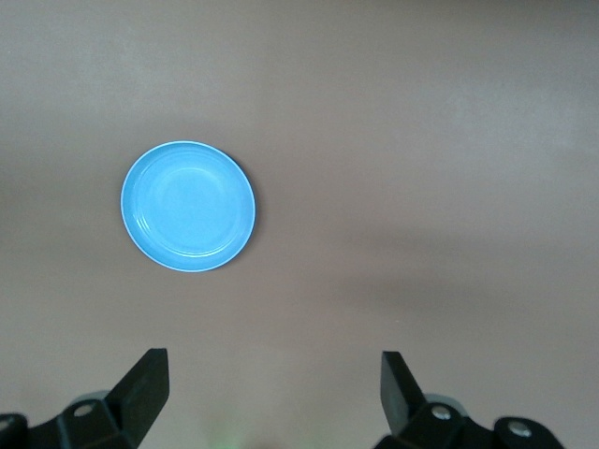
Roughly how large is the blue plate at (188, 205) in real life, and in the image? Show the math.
True size ≈ 20.0 cm
Edges: (121, 206), (255, 206)
Apparent size = 255 − 121 = 134 px
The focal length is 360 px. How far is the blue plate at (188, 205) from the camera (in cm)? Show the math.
Distance = focal length × true size / apparent size = 360 × 20.0 / 134 = 53.7 cm
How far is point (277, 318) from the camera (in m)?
0.607
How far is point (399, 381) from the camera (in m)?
0.122
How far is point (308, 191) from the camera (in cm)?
56.1
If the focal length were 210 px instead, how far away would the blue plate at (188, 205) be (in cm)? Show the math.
Distance = focal length × true size / apparent size = 210 × 20.0 / 134 = 31.3 cm
